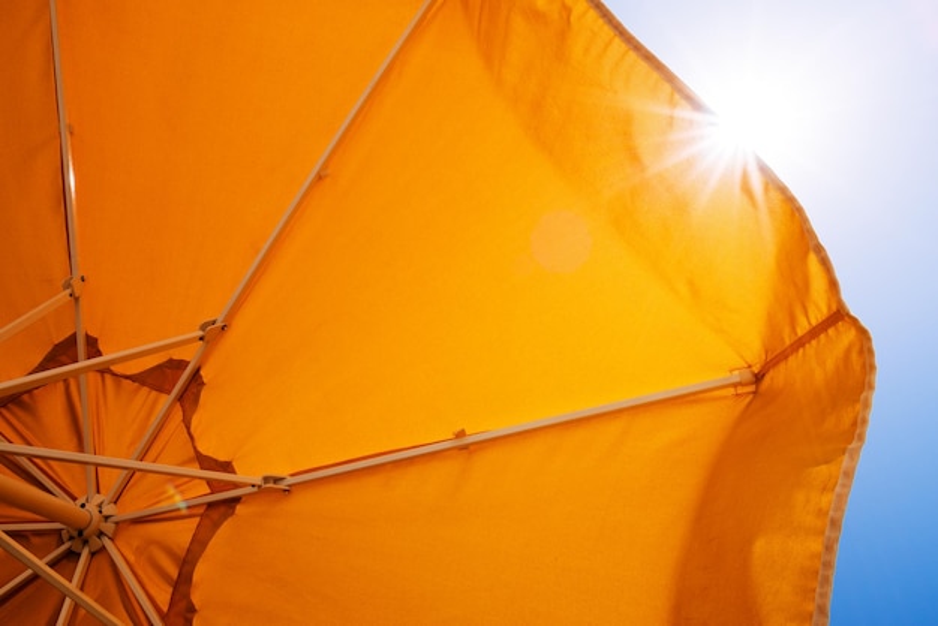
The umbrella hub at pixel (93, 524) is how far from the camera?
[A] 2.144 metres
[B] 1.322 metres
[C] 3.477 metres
B

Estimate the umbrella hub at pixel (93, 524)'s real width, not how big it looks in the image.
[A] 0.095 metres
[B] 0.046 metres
A

